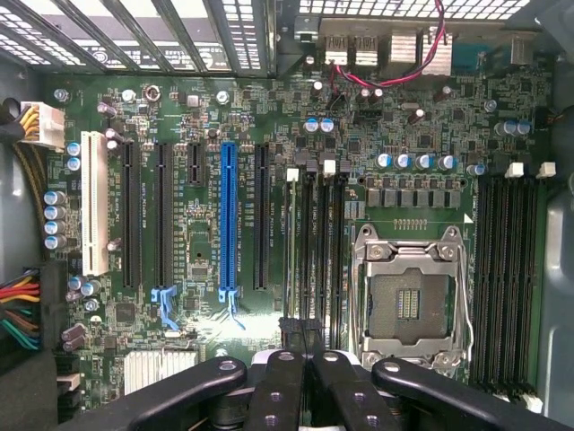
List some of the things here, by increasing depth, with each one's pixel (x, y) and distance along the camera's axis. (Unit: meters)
1. multicolored wire bundle: [19, 296], 0.189 m
2. white expansion slot: [93, 145], 0.205 m
3. blue silver capacitor: [73, 148], 0.212 m
4. black expansion slot: [163, 170], 0.212 m
5. blue silver capacitor: [73, 163], 0.212 m
6. blue silver capacitor: [51, 197], 0.212 m
7. black expansion slot: [341, 180], 0.212 m
8. blue silver capacitor: [51, 212], 0.213 m
9. black expansion slot: [195, 151], 0.214 m
10. black expansion slot: [131, 197], 0.214 m
11. black memory slot: [262, 177], 0.214 m
12. blue silver capacitor: [311, 126], 0.215 m
13. blue silver capacitor: [91, 287], 0.216 m
14. blue expansion slot: [228, 206], 0.218 m
15. blue silver capacitor: [506, 127], 0.218 m
16. green motherboard: [237, 207], 0.221 m
17. black memory slot: [324, 189], 0.221 m
18. black expansion slot: [305, 254], 0.225 m
19. black expansion slot: [507, 223], 0.228 m

